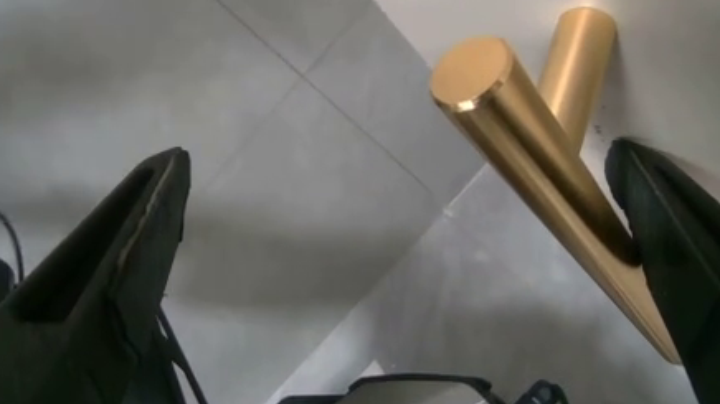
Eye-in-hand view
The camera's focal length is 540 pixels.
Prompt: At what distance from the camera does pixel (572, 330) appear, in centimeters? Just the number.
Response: 73.7

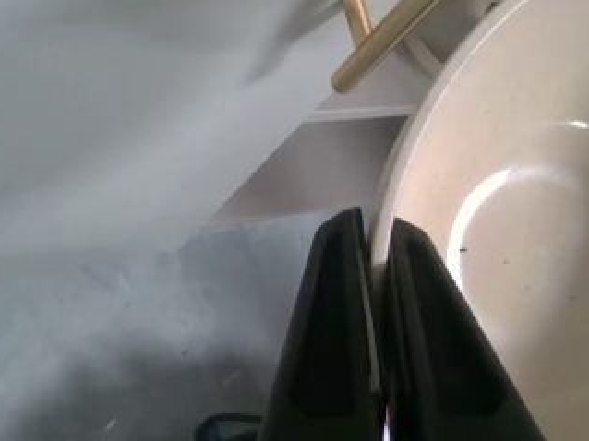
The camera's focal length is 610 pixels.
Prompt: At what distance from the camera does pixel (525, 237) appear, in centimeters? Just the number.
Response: 15.9

